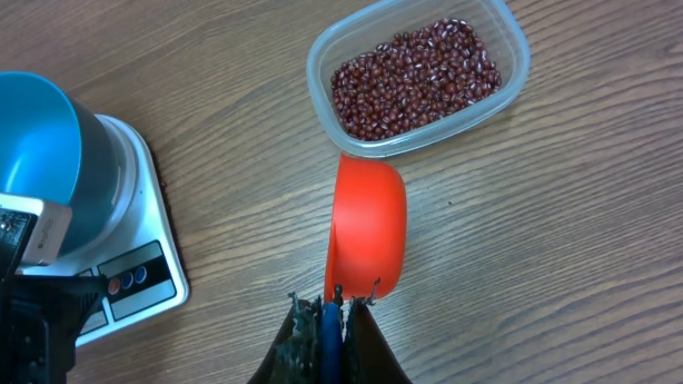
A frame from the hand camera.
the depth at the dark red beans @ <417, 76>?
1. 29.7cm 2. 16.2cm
1
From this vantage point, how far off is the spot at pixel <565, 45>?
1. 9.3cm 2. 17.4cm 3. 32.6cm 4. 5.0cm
3
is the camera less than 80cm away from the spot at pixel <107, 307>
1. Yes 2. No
1
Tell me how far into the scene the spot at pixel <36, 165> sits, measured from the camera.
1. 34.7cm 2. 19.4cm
1
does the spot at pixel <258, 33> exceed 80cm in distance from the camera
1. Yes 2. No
2
